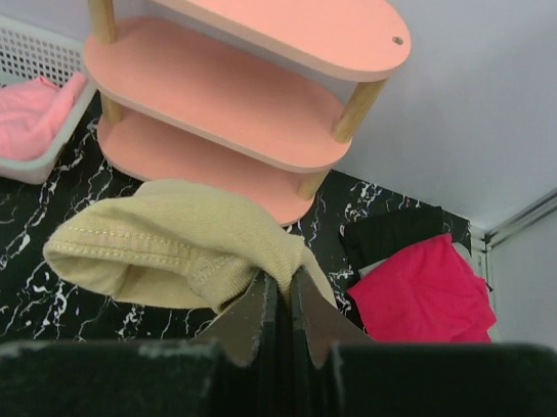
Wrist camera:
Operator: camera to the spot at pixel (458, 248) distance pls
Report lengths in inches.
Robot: around 29.7in
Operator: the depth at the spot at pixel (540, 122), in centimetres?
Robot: around 62.2cm
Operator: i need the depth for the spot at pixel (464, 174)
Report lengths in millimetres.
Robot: around 749mm
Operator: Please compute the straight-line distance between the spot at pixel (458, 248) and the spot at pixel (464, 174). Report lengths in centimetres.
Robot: around 14.2cm
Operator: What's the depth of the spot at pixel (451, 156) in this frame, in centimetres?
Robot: around 72.5cm
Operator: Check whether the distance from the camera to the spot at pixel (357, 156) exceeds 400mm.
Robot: yes
